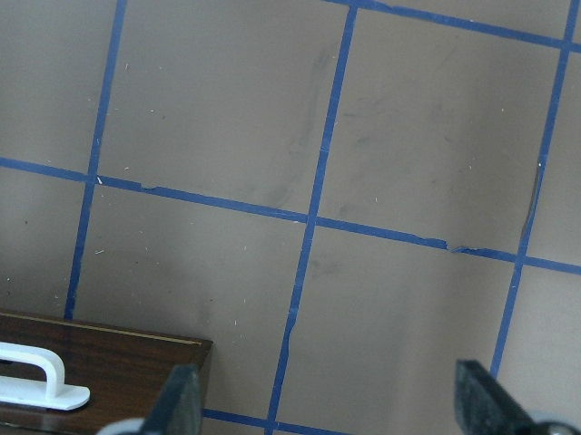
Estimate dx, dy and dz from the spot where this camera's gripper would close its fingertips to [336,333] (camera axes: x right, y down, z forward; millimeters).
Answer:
(38, 71, 313)

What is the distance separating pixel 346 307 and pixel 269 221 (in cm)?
12.9

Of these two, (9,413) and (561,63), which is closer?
(9,413)

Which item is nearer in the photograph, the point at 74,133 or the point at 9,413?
the point at 9,413

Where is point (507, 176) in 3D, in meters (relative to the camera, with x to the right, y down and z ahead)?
(0.237, -0.047, 0.464)

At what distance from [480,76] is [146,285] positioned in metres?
0.430

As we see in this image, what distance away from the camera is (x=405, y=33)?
45.0 cm

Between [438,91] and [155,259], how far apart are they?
14.12 inches

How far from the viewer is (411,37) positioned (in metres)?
0.451

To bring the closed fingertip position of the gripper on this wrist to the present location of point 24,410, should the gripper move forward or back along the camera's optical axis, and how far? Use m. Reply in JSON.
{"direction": "forward", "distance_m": 0.153}

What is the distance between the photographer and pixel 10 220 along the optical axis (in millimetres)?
458

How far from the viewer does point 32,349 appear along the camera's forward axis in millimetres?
317

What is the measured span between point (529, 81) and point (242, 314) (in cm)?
40.5

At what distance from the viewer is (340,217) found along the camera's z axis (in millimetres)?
464

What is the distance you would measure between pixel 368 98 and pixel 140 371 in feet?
1.165

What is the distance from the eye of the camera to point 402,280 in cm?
47.0

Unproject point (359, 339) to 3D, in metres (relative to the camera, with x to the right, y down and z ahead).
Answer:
(0.076, 0.135, 0.474)

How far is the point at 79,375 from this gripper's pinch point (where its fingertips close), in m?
0.290

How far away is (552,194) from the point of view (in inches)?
18.34

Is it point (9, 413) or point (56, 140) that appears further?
point (56, 140)

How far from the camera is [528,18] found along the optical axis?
1.480 feet

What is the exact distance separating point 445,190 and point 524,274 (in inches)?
5.16

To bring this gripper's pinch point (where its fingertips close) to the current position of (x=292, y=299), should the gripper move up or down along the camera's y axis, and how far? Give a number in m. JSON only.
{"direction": "down", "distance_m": 0.032}

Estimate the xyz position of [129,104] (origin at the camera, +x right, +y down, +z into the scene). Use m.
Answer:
(-0.174, -0.123, 0.451)

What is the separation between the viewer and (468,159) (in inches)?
18.17
